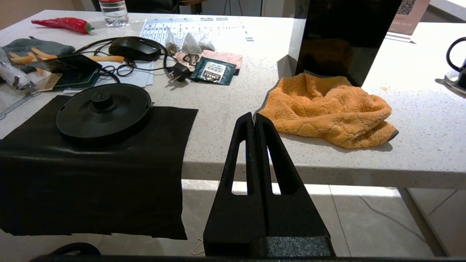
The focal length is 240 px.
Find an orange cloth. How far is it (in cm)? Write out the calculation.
Pixel: (327, 105)
Opposite edges: (268, 93), (392, 124)
Size in pixels = sqrt((392 - 268)^2 + (124 - 93)^2) = 128 px
True size ≈ 18.7 cm
Distance = focal length * true size / size in pixels = 240 * 18.7 / 128 = 35.1 cm
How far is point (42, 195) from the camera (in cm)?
31.5
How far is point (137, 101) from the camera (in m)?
0.368
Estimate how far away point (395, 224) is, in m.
1.165
